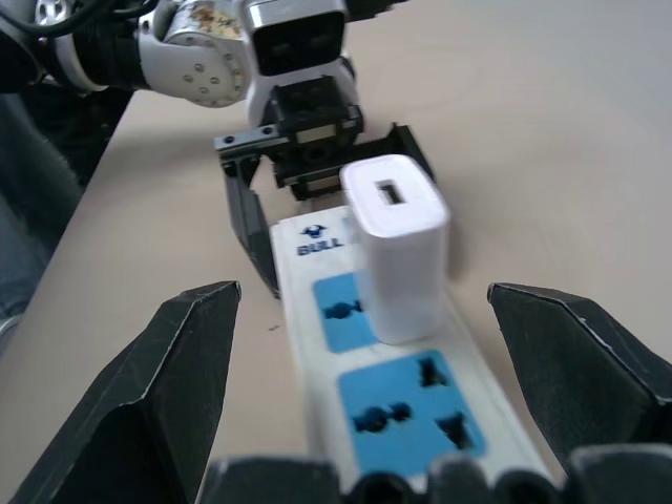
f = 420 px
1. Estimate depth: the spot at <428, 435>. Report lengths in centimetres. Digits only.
11.2
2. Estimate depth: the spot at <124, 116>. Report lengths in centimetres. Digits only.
39.8
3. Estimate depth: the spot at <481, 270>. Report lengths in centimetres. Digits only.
19.4
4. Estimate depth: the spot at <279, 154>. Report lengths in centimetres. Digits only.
21.0
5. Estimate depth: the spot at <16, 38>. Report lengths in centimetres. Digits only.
26.0
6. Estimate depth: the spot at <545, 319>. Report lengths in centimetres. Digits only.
8.1
